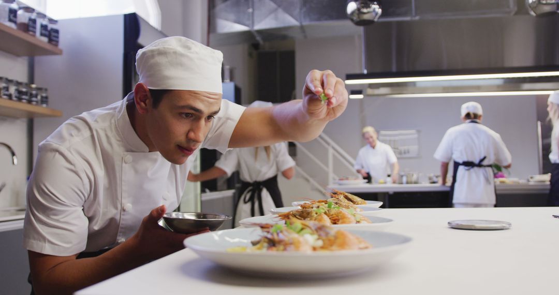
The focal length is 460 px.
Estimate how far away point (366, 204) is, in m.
1.485
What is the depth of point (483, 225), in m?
1.228
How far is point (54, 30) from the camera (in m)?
3.256
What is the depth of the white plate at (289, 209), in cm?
133.9
